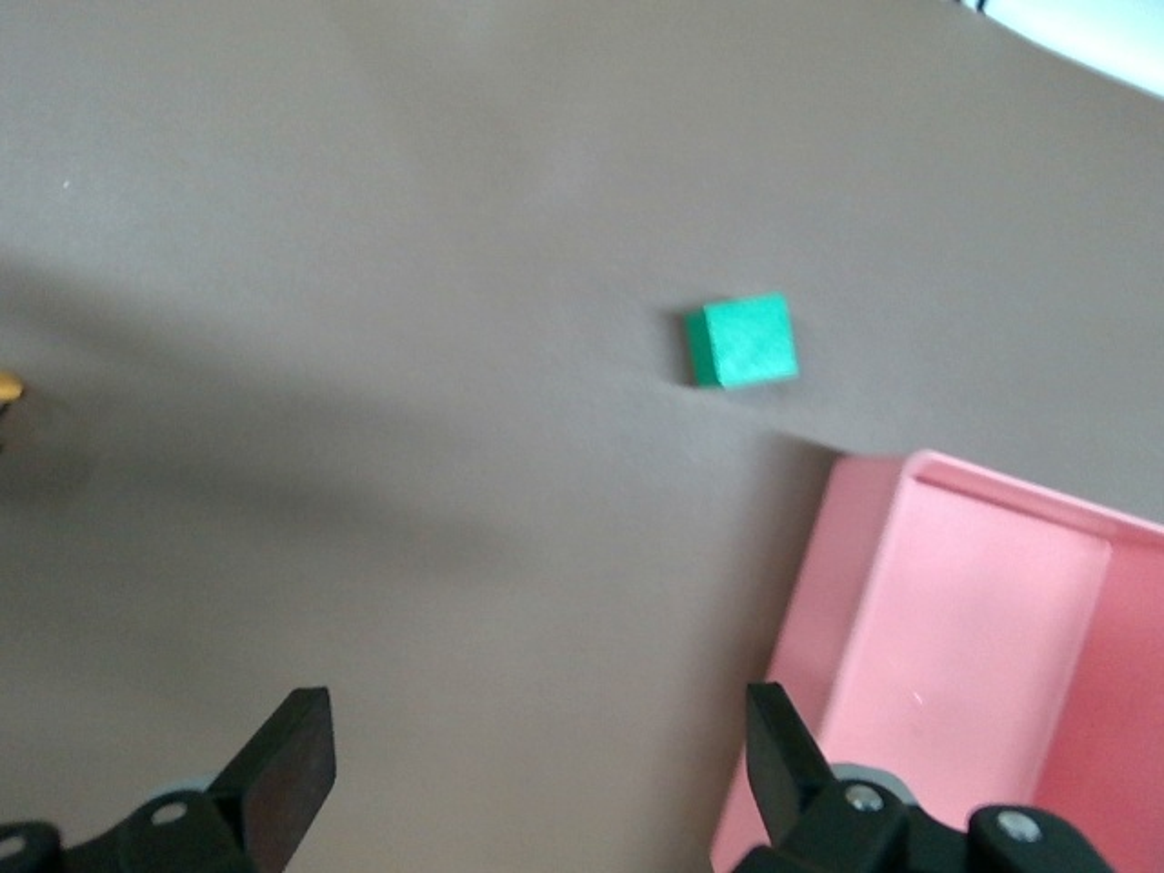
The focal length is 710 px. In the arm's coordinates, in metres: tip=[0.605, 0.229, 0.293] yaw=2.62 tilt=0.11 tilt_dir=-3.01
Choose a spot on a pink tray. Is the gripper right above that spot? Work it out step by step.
Pink tray: pixel (946, 546)
Spot straight below the gripper: (525, 511)
Offset right in the picture ≈ 0.291 m
Offset up in the picture ≈ -0.033 m
Picture right, in the arm's axes = (cos(yaw), sin(yaw)) = (cos(2.62), sin(2.62)) = (-0.867, 0.498)
Picture up, in the arm's axes = (-sin(yaw), cos(yaw)) = (-0.498, -0.867)
Move = offset right * picture right + offset up * picture up = 0.291 * (-0.867, 0.498) + (-0.033) * (-0.498, -0.867) = (-0.236, 0.174) m
New position = tip + move = (0.605, 0.229) + (-0.236, 0.174) = (0.369, 0.403) m
Length of the move = sqrt((-0.236)^2 + 0.174^2) = 0.293 m
Lined up (within 0.02 m)? 0.293 >= 0.02, so no
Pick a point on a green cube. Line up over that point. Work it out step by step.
Green cube: pixel (742, 342)
Spot straight below the gripper: (525, 511)
Offset right in the picture ≈ 0.128 m
Offset up in the picture ≈ 0.102 m
Picture right, in the arm's axes = (cos(yaw), sin(yaw)) = (cos(2.62), sin(2.62)) = (-0.867, 0.498)
Picture up, in the arm's axes = (-sin(yaw), cos(yaw)) = (-0.498, -0.867)
Move = offset right * picture right + offset up * picture up = 0.128 * (-0.867, 0.498) + 0.102 * (-0.498, -0.867) = (-0.162, -0.025) m
New position = tip + move = (0.605, 0.229) + (-0.162, -0.025) = (0.443, 0.204) m
Length of the move = sqrt((-0.162)^2 + (-0.025)^2) = 0.164 m
Lined up before moving (within 0.02 m)? 0.164 >= 0.02, so no
